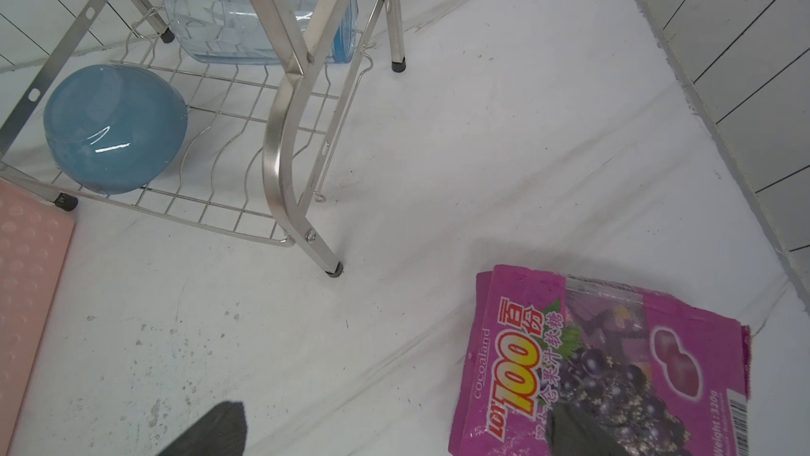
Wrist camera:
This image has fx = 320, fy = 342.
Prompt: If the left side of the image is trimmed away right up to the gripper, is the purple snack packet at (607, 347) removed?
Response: no

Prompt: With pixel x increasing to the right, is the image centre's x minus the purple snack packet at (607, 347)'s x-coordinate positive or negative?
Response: negative

